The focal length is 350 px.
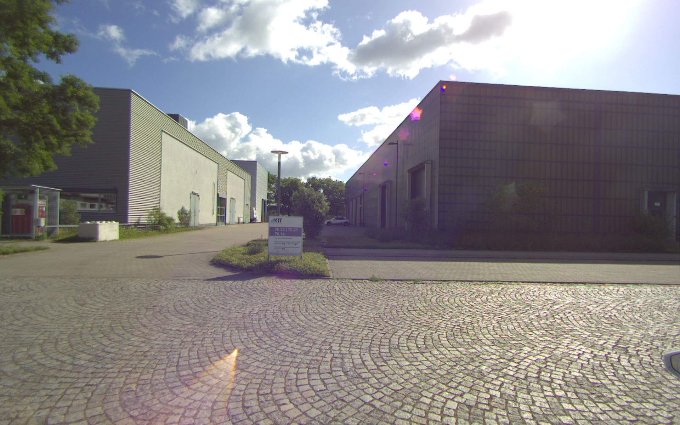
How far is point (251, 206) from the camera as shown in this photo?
216ft

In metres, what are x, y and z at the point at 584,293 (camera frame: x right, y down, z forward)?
(4.76, 1.49, 6.84)

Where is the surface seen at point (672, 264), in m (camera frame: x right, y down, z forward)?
(10.88, 1.58, 11.52)

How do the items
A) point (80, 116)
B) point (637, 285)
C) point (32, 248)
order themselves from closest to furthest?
point (637, 285)
point (32, 248)
point (80, 116)

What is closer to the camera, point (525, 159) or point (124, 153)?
point (124, 153)

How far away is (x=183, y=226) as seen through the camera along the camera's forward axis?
25392 millimetres

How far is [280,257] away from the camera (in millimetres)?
8835

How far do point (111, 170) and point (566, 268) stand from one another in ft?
79.7

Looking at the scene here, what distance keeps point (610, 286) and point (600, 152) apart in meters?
22.0

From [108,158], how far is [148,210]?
151 inches

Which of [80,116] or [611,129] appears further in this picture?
[611,129]

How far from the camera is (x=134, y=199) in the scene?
74.9 ft

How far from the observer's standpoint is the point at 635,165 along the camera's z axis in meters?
24.9

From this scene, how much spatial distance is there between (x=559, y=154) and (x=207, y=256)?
79.9ft

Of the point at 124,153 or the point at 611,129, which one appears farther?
the point at 611,129

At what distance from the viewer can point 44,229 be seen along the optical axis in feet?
52.9

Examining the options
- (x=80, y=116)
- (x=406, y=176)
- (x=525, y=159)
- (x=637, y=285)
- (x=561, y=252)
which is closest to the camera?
(x=637, y=285)

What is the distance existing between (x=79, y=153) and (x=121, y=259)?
1655 centimetres

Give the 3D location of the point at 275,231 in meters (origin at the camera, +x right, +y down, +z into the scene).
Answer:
(-1.79, 0.42, 9.23)

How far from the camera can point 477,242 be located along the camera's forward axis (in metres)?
16.5

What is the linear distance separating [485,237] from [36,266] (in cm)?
1647

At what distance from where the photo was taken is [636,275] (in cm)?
913

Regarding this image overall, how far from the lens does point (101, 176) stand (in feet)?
71.2
